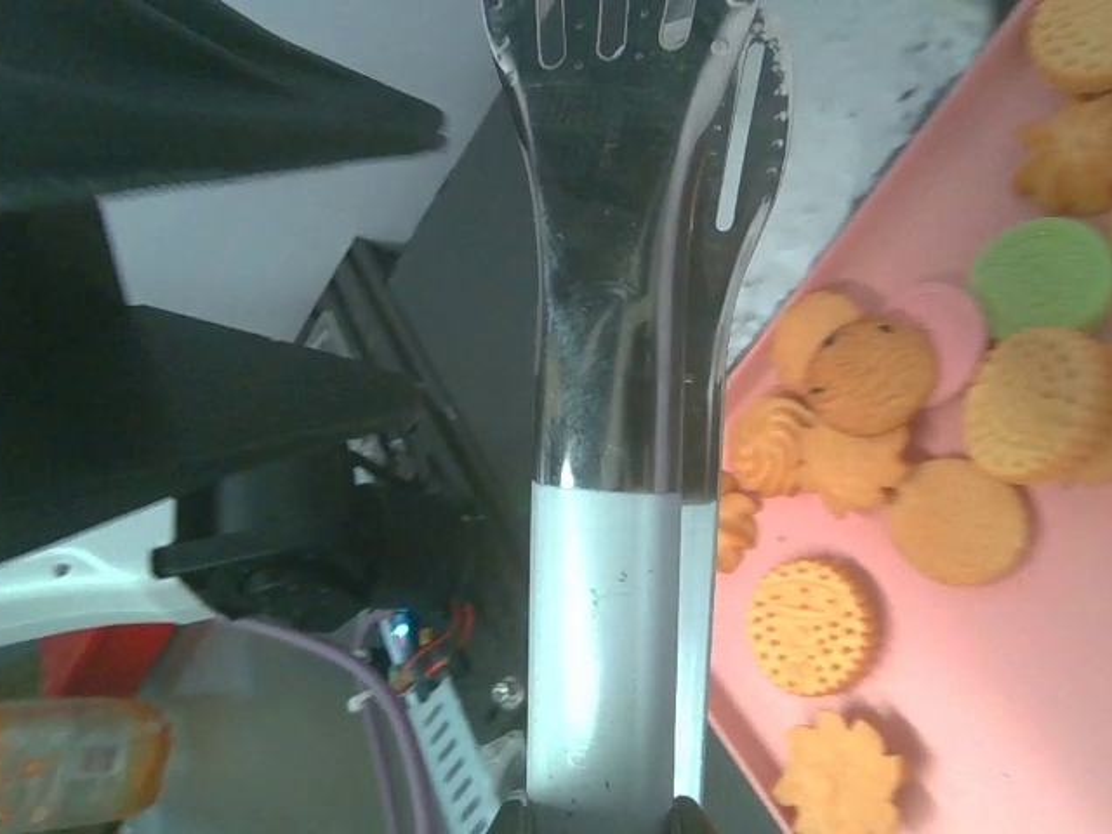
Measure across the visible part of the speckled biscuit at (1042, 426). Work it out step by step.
True span ≈ 4.5 cm
Edge pixels: (1042, 329), (1042, 480)
Apparent span = 480 - 329 = 151 px
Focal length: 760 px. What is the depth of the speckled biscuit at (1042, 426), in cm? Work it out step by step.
Distance from the camera = focal length * true span / apparent span = 760 * 4.5 / 151 = 22.6 cm
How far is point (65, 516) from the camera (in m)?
0.133
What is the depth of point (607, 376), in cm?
9.4
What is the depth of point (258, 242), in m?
0.578
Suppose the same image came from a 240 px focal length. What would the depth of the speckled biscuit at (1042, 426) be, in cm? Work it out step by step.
Distance from the camera = focal length * true span / apparent span = 240 * 4.5 / 151 = 7.2 cm
